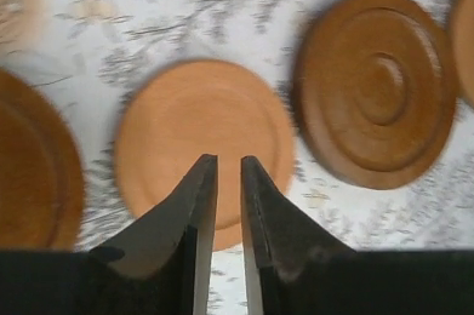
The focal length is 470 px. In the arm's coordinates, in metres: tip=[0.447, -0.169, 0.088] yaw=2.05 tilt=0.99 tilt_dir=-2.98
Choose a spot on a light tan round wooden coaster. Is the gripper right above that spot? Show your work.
Light tan round wooden coaster: pixel (212, 107)
Going straight down, the gripper lands at: (163, 152)
Error right in the picture ~ 0.023 m
Error up in the picture ~ 0.021 m
Picture right, in the arm's axes = (cos(yaw), sin(yaw)) = (cos(2.05), sin(2.05)) = (-0.461, 0.887)
Picture up, in the arm's axes = (-sin(yaw), cos(yaw)) = (-0.887, -0.461)
Move = error right * picture right + error up * picture up = 0.023 * (-0.461, 0.887) + 0.021 * (-0.887, -0.461) = (-0.029, 0.011) m
Goal = tip + move = (0.447, -0.169) + (-0.029, 0.011) = (0.418, -0.158) m
Distance to move = sqrt((-0.029)**2 + 0.011**2) = 0.031 m
Lined up (within 0.02 m)? 0.031 >= 0.02, so no
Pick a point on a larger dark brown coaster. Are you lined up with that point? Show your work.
Larger dark brown coaster: pixel (376, 85)
Going straight down, the gripper lands at: (163, 152)
Error right in the picture ~ 0.120 m
Error up in the picture ~ 0.035 m
Picture right, in the arm's axes = (cos(yaw), sin(yaw)) = (cos(2.05), sin(2.05)) = (-0.461, 0.887)
Picture up, in the arm's axes = (-sin(yaw), cos(yaw)) = (-0.887, -0.461)
Move = error right * picture right + error up * picture up = 0.120 * (-0.461, 0.887) + 0.035 * (-0.887, -0.461) = (-0.086, 0.090) m
Goal = tip + move = (0.447, -0.169) + (-0.086, 0.090) = (0.361, -0.079) m
Distance to move = sqrt((-0.086)**2 + 0.090**2) = 0.124 m
Lined up (within 0.02 m)? 0.124 >= 0.02, so no
